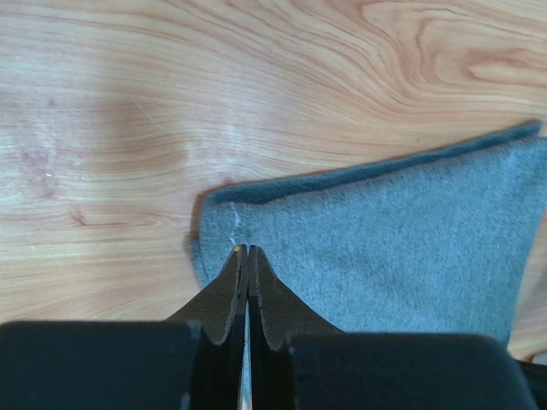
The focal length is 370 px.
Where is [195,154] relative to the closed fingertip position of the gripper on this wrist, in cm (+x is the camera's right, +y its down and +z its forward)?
(-3.0, -4.6, 3.9)

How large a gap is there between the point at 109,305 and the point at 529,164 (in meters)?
0.297

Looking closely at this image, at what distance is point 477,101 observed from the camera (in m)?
0.241

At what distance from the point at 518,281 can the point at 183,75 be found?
1.103 feet

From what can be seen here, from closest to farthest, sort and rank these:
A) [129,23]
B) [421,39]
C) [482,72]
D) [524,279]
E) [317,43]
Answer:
[129,23] → [317,43] → [421,39] → [482,72] → [524,279]

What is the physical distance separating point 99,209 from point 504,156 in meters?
0.260

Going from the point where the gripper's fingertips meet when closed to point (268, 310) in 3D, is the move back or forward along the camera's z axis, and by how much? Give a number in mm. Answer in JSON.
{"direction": "back", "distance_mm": 65}

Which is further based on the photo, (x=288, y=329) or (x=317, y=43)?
(x=317, y=43)

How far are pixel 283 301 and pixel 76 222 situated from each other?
0.135 m

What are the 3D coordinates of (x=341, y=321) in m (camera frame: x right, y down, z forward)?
(0.050, 0.086, 0.275)

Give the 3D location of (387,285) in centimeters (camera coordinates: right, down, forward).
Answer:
(8.4, 6.0, 28.0)

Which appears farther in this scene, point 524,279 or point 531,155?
point 524,279

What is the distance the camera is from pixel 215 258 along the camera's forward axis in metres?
0.214

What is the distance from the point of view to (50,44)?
0.472ft

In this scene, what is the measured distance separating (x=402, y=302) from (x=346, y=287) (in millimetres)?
60

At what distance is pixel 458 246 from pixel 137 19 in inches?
10.54

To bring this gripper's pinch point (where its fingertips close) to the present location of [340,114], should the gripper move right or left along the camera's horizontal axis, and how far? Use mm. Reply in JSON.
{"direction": "right", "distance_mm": 47}

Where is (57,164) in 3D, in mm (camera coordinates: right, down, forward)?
(-100, -19, 164)

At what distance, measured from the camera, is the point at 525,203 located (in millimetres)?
294

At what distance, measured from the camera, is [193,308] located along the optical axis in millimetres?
85

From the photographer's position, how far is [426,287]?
29.9 cm

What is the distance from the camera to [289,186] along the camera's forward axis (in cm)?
21.6

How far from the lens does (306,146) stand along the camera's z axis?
0.209 metres

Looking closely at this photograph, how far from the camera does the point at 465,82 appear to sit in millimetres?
231

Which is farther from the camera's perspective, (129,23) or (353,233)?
(353,233)

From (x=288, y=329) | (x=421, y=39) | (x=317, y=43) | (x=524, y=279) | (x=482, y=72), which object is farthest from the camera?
(x=524, y=279)

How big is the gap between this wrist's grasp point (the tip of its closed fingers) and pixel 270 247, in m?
0.078
